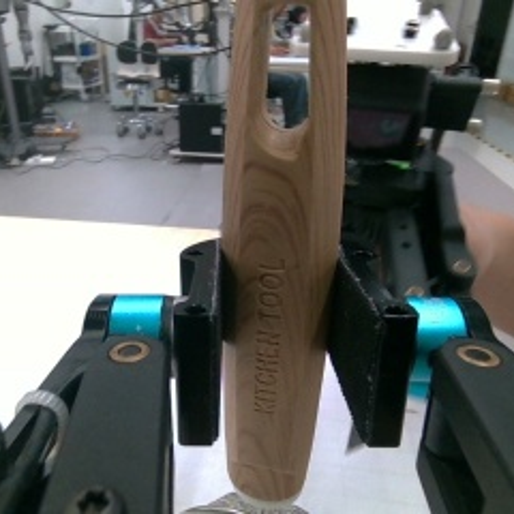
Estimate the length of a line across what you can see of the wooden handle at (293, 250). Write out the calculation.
True span ≈ 2.3 cm
Opposite edges: (223, 248), (337, 252)
Span in pixels = √((337 - 223)² + (252 - 248)²) = 114 px
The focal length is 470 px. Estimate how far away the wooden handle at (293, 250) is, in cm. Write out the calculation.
Depth = focal length × true span / span in pixels = 470 × 2.3 / 114 = 9.5 cm
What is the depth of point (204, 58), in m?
3.50
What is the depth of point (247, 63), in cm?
8.6
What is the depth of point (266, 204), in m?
0.09
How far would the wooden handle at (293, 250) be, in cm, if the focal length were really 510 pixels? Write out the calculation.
Depth = focal length × true span / span in pixels = 510 × 2.3 / 114 = 10.3 cm
